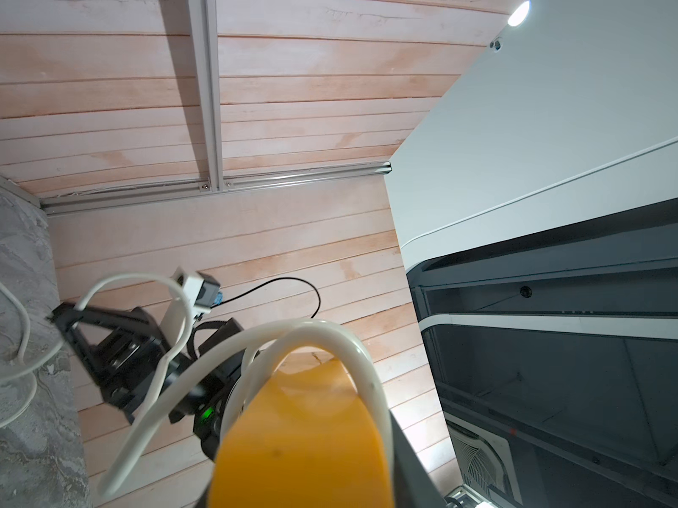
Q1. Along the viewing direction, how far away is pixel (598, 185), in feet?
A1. Approx. 4.4ft.

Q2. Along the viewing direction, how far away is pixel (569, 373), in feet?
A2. Approx. 7.6ft.

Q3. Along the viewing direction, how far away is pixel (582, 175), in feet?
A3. Approx. 4.5ft.

